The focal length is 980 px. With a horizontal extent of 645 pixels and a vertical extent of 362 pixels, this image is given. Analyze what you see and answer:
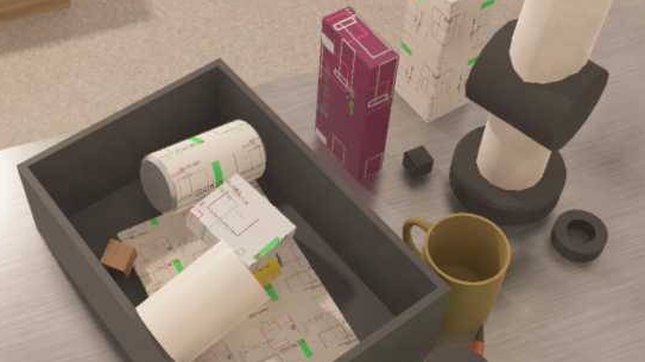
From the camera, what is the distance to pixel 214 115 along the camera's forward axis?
3.804ft

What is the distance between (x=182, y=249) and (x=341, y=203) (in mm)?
188

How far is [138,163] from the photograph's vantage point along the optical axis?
1.12 m

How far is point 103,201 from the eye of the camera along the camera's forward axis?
112.0cm

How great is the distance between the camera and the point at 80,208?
110.6 cm

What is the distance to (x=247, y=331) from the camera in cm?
101.2

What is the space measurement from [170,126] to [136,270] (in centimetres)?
17.5

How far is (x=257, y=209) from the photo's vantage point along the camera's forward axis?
98.8cm

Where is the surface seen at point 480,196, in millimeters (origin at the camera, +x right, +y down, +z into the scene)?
(177, 17, 1112)

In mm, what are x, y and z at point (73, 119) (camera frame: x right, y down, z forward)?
(-511, -127, 1976)

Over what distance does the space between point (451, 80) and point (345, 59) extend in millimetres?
185

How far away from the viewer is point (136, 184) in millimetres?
1137

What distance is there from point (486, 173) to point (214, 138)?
1.047 ft

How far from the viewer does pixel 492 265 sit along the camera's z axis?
1.04 m

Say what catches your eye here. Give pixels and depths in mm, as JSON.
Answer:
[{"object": "cube", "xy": [417, 162], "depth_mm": 1149}, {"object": "box", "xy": [354, 91], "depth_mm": 1061}]
